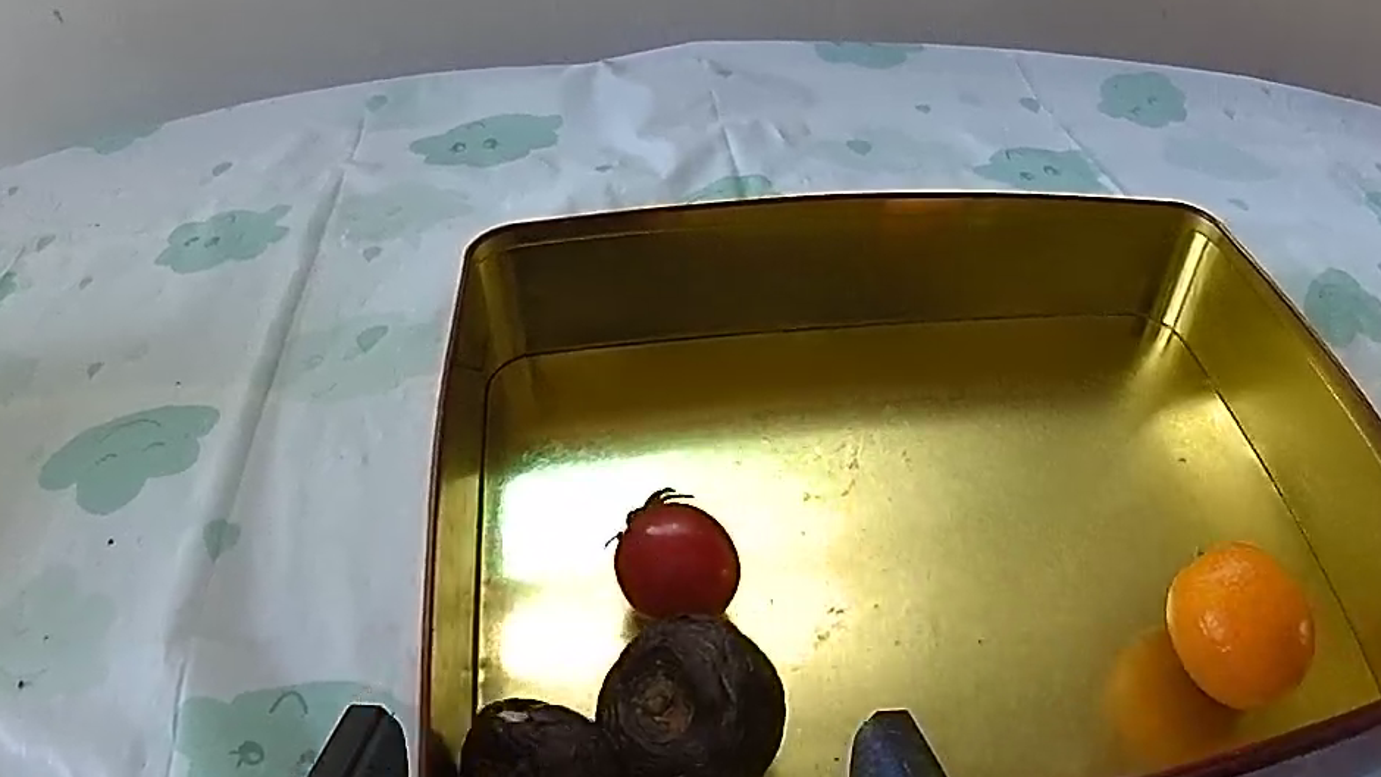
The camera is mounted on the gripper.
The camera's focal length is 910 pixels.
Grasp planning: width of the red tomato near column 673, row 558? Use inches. 1.1
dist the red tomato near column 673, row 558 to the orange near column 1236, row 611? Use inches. 5.2
